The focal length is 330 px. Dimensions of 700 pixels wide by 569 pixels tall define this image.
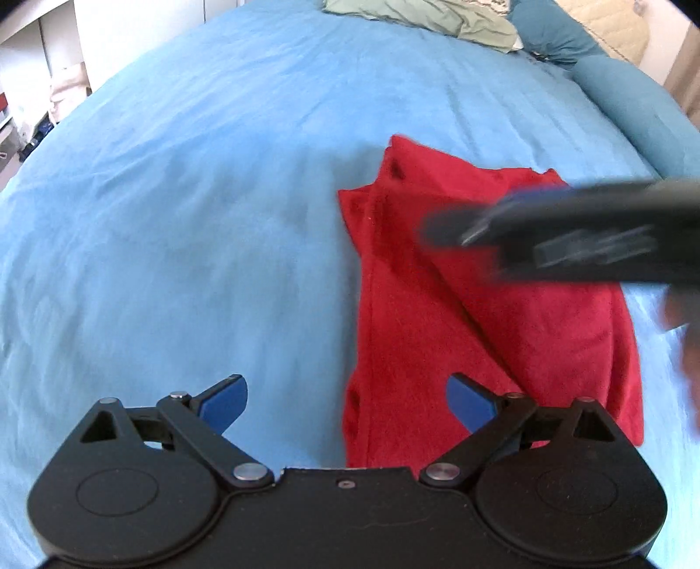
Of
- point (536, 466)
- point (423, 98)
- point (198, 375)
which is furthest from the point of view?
point (423, 98)

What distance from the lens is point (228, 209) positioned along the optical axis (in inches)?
8.20

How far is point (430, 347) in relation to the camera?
0.176 m

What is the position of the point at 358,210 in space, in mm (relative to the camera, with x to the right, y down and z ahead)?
(9, -66, 220)

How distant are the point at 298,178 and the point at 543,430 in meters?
0.223

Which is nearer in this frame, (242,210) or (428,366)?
(428,366)

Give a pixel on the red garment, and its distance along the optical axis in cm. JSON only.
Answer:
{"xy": [494, 306], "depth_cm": 18.2}

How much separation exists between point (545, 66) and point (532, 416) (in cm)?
110.5

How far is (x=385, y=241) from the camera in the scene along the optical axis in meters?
0.205

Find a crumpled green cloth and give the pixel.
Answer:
(419, 17)

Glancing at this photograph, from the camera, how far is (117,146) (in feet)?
0.753

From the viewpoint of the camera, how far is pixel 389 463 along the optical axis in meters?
0.144

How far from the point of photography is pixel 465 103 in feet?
1.180

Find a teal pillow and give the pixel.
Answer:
[556, 34]

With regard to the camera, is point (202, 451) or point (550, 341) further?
point (550, 341)

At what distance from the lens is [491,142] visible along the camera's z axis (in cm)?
31.0

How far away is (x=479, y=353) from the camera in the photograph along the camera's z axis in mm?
178

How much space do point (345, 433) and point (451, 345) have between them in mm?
77

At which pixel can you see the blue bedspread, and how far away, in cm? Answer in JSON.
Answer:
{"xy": [197, 210], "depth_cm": 20.5}

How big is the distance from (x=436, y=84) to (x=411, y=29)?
43.6cm

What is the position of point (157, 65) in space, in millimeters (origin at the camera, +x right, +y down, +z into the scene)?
(-277, -352, 321)
